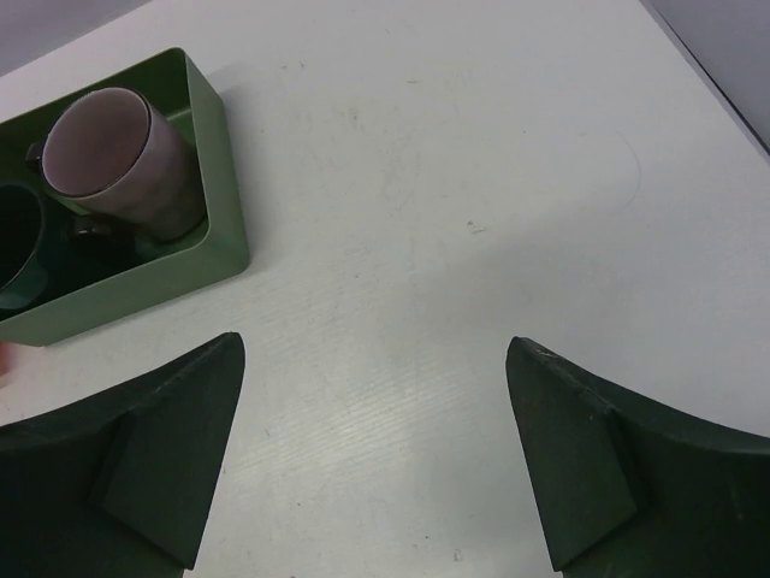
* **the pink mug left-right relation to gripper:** Left
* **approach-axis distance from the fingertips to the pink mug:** 20 centimeters
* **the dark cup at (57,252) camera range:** 31 centimeters
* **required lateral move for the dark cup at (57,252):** Left
